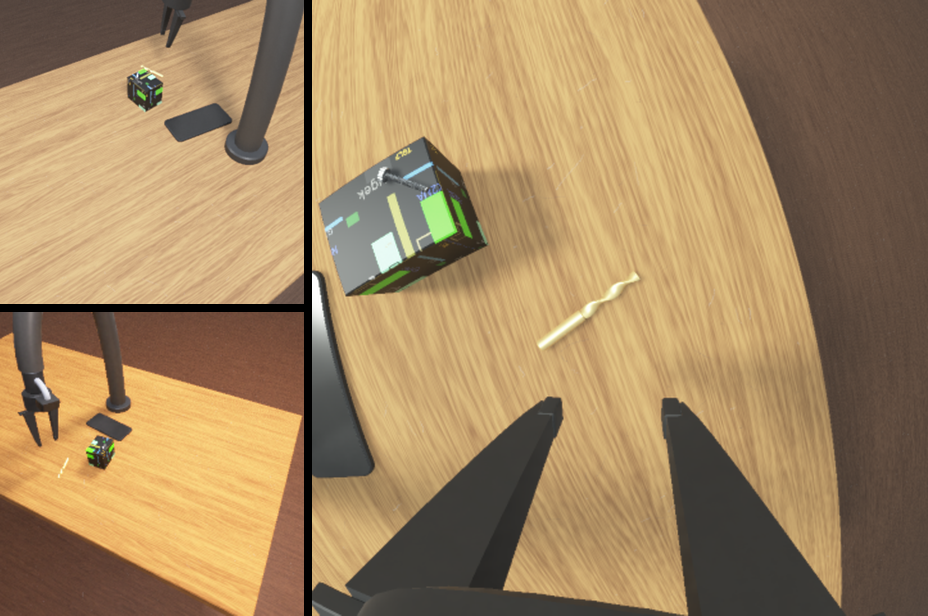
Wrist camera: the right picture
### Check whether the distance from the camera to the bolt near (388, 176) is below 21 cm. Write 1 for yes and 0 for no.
1

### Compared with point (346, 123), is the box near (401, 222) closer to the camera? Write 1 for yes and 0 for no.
1

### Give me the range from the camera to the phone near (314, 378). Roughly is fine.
about 20 cm

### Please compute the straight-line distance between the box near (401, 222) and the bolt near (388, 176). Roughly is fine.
about 2 cm

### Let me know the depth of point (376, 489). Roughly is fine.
about 21 cm

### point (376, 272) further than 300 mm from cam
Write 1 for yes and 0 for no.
0

